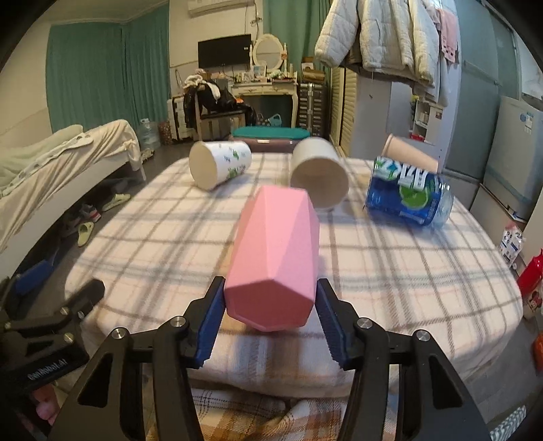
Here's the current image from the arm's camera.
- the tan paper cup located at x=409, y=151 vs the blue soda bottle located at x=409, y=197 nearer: blue soda bottle
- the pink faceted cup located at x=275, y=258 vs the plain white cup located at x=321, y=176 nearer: pink faceted cup
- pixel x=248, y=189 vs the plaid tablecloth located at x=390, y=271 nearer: plaid tablecloth located at x=390, y=271
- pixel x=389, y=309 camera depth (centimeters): 14
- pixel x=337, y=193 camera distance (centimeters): 23
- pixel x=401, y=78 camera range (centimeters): 73
